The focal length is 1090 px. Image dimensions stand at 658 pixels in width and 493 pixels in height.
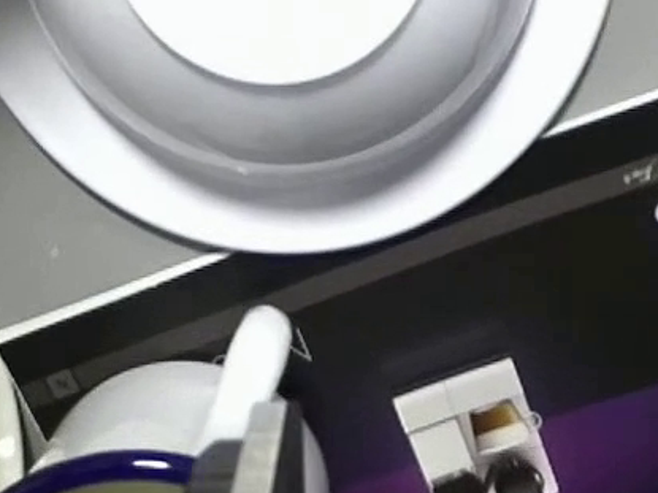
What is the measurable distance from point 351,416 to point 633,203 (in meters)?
0.097

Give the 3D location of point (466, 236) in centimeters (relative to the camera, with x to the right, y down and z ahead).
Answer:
(3.7, -0.2, 29.1)

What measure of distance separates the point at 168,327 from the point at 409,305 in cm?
6.6

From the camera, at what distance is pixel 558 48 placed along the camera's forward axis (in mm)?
276

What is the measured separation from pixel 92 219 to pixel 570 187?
12.7 centimetres

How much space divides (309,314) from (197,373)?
35mm

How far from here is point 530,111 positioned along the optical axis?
0.280m

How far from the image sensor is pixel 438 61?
0.821 ft

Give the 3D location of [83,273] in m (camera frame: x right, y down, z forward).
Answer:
(-0.066, 0.008, 0.296)

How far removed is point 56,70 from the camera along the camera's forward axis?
10.96 inches

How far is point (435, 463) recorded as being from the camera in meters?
0.306

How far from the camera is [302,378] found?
0.301 meters

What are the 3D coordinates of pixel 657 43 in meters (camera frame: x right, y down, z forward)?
(0.086, -0.053, 0.282)

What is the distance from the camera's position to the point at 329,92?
0.790 feet

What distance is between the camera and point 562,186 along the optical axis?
28.6cm

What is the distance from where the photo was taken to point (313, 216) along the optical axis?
0.287 metres
